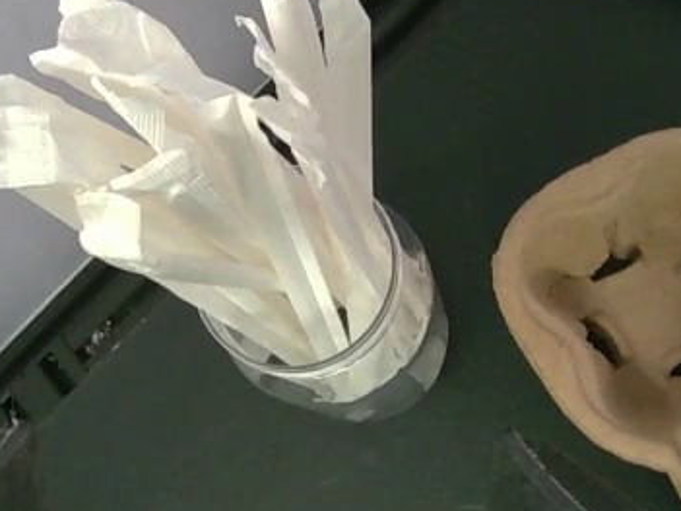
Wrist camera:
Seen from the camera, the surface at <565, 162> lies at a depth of 34.4 centimetres.
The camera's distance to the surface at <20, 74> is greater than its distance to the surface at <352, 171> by 12.5 centimetres.
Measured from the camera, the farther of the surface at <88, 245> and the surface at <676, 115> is the surface at <676, 115>.
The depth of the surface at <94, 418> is 35.6 centimetres.
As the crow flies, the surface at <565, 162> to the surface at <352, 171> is 19.4 centimetres.
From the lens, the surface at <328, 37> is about 16.0 centimetres away.
